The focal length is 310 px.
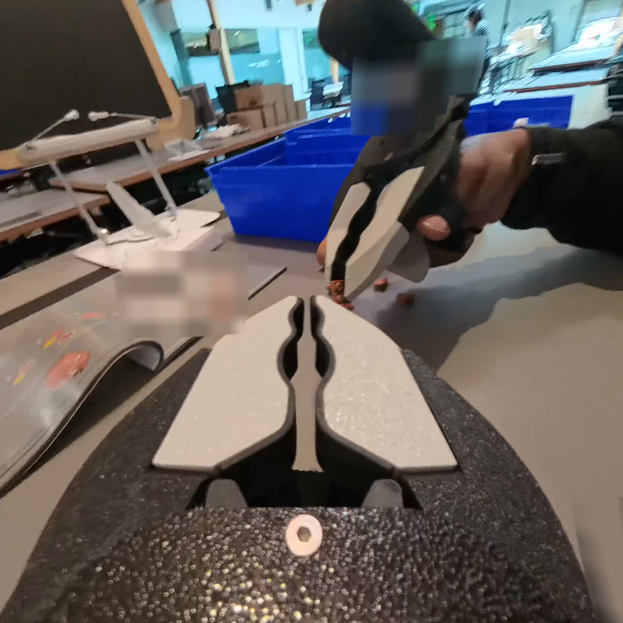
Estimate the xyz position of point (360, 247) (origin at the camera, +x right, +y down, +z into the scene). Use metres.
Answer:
(0.031, -0.041, 0.200)

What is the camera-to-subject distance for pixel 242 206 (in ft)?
1.524

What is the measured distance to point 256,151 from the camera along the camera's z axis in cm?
52.6

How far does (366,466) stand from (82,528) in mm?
53

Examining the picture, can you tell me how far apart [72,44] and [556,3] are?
276.36 inches

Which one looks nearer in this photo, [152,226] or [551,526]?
[551,526]

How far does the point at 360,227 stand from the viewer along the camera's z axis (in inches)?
9.02

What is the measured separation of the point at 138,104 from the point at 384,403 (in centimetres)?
67.4

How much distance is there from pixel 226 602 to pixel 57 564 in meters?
0.029

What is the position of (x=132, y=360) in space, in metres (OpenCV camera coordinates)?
(-0.167, 0.046, 0.285)

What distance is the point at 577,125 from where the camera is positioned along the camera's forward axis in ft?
3.667

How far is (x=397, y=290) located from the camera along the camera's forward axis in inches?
12.64

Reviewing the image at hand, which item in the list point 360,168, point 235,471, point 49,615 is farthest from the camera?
point 360,168

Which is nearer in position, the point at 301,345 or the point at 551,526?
the point at 551,526

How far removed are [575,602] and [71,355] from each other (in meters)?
0.308

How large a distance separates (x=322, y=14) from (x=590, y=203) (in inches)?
9.80

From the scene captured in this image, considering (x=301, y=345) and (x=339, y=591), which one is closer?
(x=339, y=591)

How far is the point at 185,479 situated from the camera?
5.9 centimetres

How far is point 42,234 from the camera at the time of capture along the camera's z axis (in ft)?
4.646

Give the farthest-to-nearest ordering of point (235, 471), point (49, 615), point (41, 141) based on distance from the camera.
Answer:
point (41, 141)
point (235, 471)
point (49, 615)

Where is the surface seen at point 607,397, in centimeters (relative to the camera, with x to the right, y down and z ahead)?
(18.6, 5.4, 19.3)

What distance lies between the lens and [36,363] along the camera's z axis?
25.5 centimetres

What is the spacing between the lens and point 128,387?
257mm
